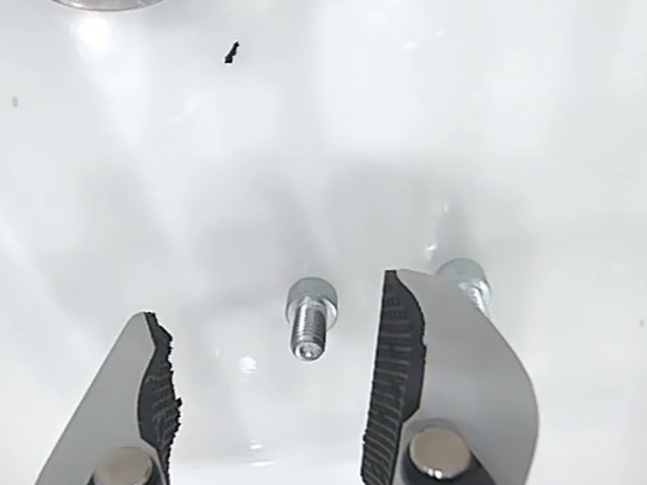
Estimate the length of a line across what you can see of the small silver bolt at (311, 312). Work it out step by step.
Actual span ≈ 2.0 cm
Endpoints: (311, 278), (311, 360)
Span in the image = 360 − 278 = 82 px
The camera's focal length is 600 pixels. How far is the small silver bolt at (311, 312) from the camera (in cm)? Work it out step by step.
Depth = focal length × actual span / span in the image = 600 × 2.0 / 82 = 14.6 cm
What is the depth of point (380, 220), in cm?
13.3
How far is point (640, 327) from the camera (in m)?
0.145
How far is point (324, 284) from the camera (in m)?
0.145
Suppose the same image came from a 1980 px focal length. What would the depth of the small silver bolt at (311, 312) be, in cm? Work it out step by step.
Depth = focal length × actual span / span in the image = 1980 × 2.0 / 82 = 48.3 cm
